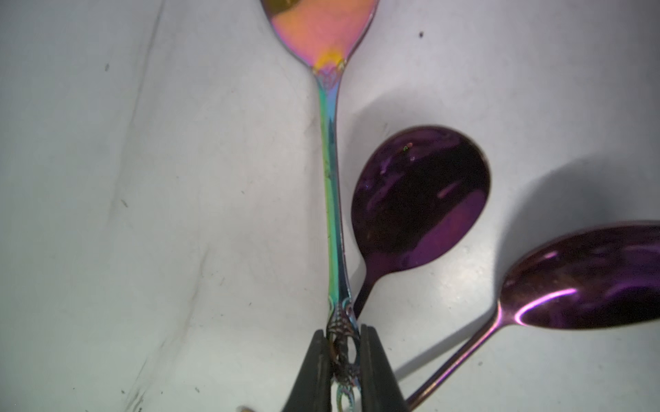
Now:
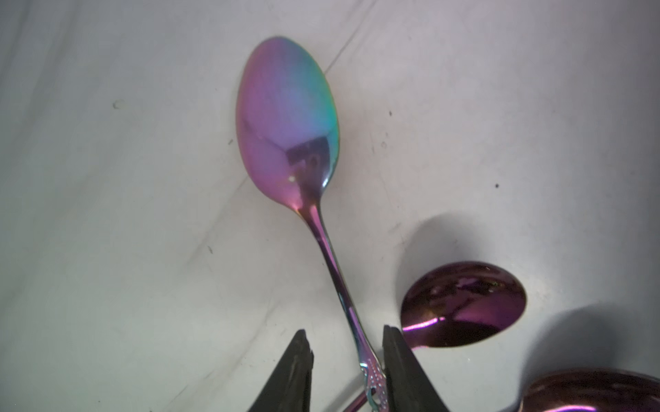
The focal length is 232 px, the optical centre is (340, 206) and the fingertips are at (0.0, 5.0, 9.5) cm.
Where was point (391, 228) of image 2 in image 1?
[306, 127]
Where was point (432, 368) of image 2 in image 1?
[393, 293]
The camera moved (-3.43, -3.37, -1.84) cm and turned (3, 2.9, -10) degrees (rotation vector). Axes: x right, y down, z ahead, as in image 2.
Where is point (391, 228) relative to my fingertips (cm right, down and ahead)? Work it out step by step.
Same point in image 1: (306, 127)
Lens distortion: small
With the camera's turn undone = (306, 127) rotated by (-3, -2.9, 10) degrees = (308, 134)
Disparity in y = 134 − 228 = -94 px
Pixels from centre = 134 − 206 = -72 px
Depth = (focal length × move down − pixels from centre × move ahead) / disparity = (232 × (-3.37) − (-72) × (-1.84)) / (-94) = (-781.84 − 132.48) / (-94) = -914.32 / (-94) = 9.7 cm
Right of the camera = (x − centre x) × depth / focal length = (391 − 340) × 9.7 / 232 = 2.1 cm
Down from the camera = (y − centre y) × depth / focal length = (228 − 206) × 9.7 / 232 = 0.9 cm
Offset = (right, down, depth) − fingertips = (2.1, 0.9, 9.7) − (0.0, 5.0, 9.5) = (2.1, -4.1, 0.2) cm
Would the fingertips close on that exact spot? no
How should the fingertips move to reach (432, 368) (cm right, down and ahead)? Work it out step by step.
Same point in image 1: (393, 293)
Lens distortion: small
With the camera's turn undone = (393, 293) rotated by (-3, -2.9, 10) degrees = (365, 313)
Disparity in x = 365 − 432 = -67 px
Pixels from centre = 365 − 340 = 25 px
Depth = (focal length × move right − pixels from centre × move ahead) / disparity = (232 × (-3.43) − 25 × (-1.84)) / (-67) = (-795.76 − (-46)) / (-67) = -749.76 / (-67) = 11.2 cm
Right of the camera ≈ 4.4 cm
Down from the camera ≈ 7.3 cm
Offset = (right, down, depth) − fingertips = (4.4, 7.3, 11.2) − (0.0, 5.0, 9.5) = (4.4, 2.3, 1.7) cm
Would the fingertips close on that exact spot? no
